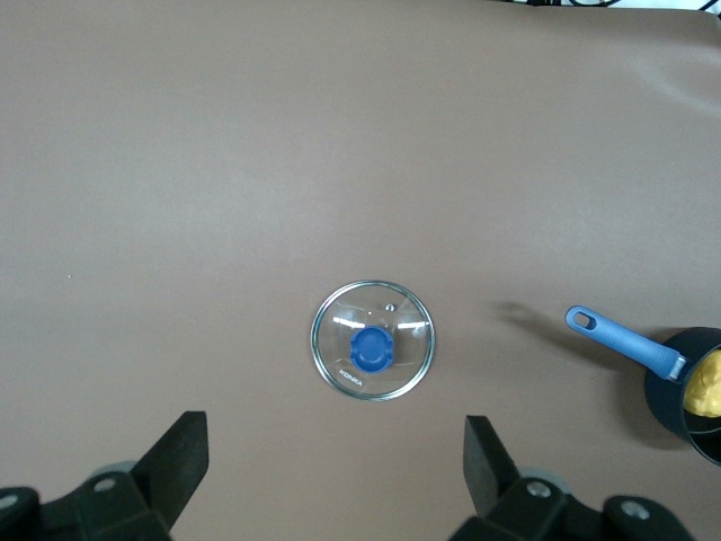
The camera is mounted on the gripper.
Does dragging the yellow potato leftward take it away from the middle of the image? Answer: No.
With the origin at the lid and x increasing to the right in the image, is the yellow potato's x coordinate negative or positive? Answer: Positive.
